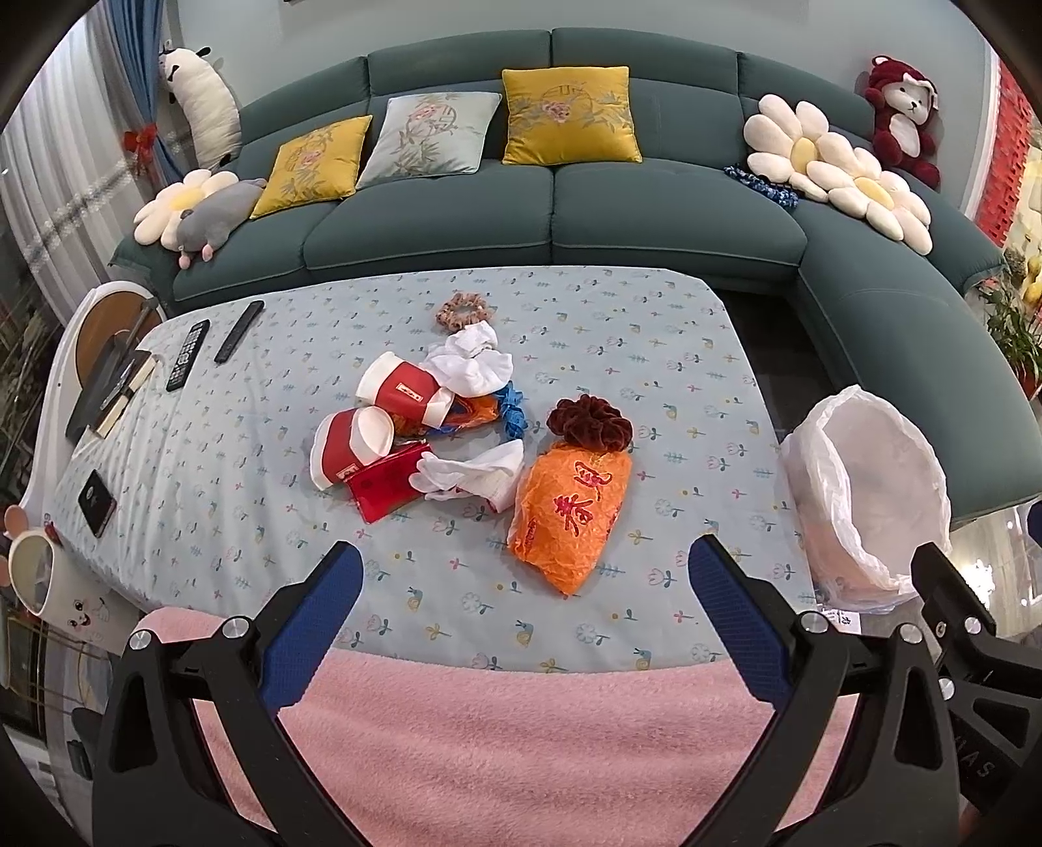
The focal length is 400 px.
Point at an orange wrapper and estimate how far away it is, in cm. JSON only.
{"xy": [570, 498], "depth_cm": 32.5}
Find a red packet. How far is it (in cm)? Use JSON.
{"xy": [381, 489], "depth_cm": 36.8}
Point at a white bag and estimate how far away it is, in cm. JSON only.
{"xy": [866, 477], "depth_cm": 41.5}
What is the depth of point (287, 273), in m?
0.983
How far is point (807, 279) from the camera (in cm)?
78.9
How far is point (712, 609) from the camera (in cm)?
9.2
